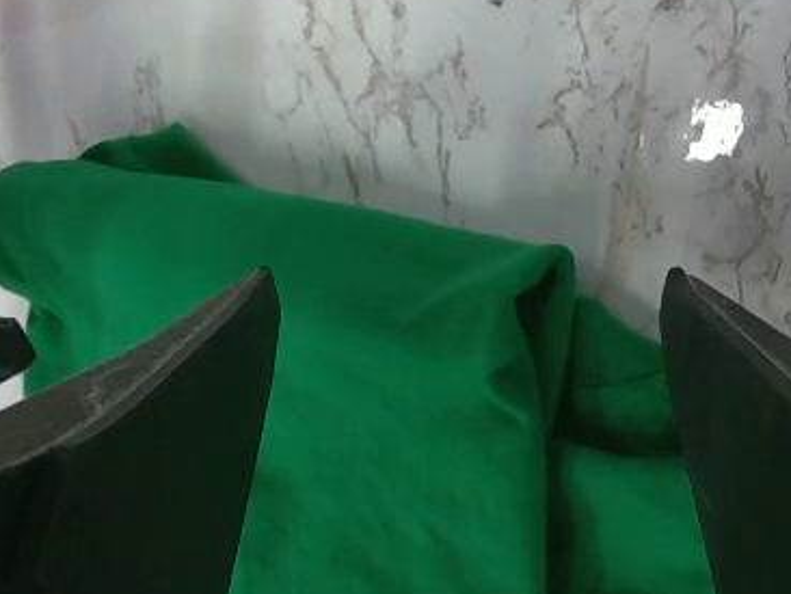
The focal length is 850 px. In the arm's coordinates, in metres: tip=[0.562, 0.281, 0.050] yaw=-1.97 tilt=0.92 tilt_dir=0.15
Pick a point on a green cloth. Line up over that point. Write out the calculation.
Green cloth: at (474, 521)
Going straight down, the gripper lands at: (495, 286)
Gap right in the picture: about -0.004 m
Gap up in the picture: about -0.046 m
Picture right, in the arm's axes = (cos(yaw), sin(yaw)) = (cos(-1.97), sin(-1.97)) = (-0.389, -0.921)
Picture up, in the arm's axes = (-sin(yaw), cos(yaw)) = (0.921, -0.389)
Move = gap right * picture right + gap up * picture up = -0.004 * (-0.389, -0.921) + (-0.046) * (0.921, -0.389) = (-0.041, 0.022) m
Goal = tip + move = (0.562, 0.281) + (-0.041, 0.022) = (0.521, 0.303) m
Length of the move = sqrt((-0.041)^2 + 0.022^2) = 0.047 m
Lined up before moving (within 0.02 m)? 0.047 >= 0.02, so no
